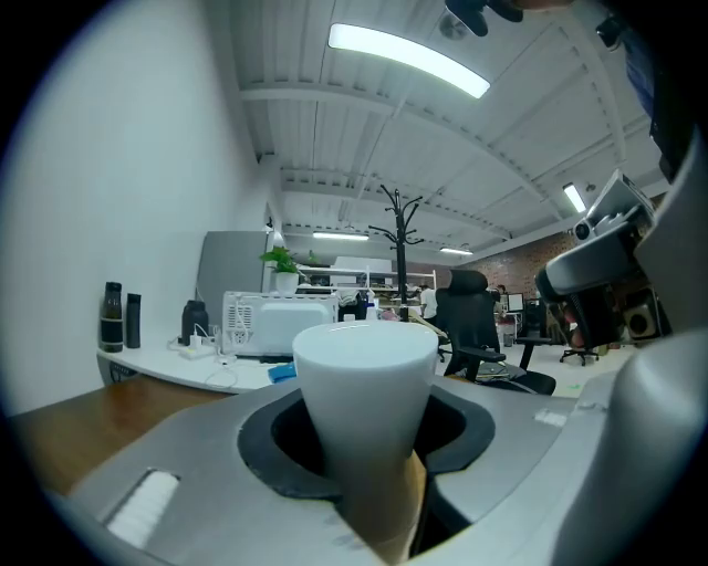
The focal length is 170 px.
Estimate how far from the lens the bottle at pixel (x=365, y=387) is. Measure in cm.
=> approximately 5.3 cm
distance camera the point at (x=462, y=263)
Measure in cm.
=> approximately 418.6 cm
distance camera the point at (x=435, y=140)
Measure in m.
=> approximately 1.483 m
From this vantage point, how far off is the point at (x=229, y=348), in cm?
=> approximately 51.1 cm
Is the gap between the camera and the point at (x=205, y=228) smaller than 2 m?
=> yes
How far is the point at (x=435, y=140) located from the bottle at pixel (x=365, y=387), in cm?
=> approximately 241.3 cm
